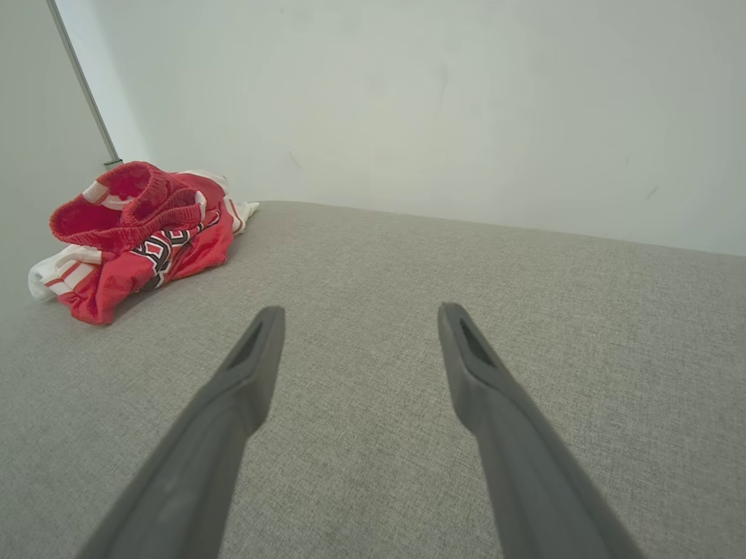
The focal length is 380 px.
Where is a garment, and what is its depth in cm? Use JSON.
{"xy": [149, 226], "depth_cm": 36.0}
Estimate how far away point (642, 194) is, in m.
0.48
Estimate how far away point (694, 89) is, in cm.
40.4
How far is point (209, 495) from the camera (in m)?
0.06
